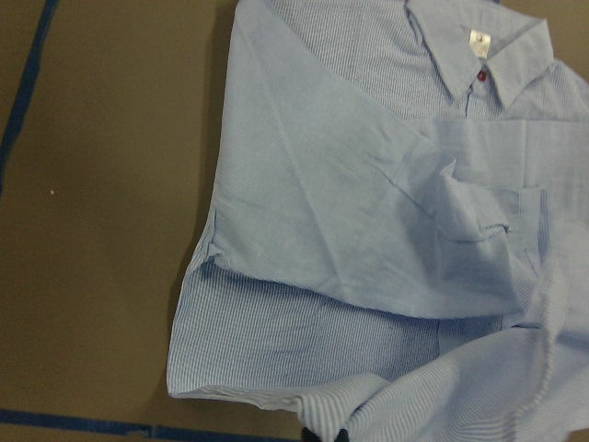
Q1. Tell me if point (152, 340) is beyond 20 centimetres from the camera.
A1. yes

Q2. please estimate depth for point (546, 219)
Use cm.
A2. 49.1 centimetres

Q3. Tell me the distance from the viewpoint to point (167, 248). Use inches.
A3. 13.9 inches

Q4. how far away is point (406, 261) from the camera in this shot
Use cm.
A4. 39.9 centimetres

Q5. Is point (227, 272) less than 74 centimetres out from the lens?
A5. yes

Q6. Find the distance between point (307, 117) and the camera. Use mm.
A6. 379 millimetres

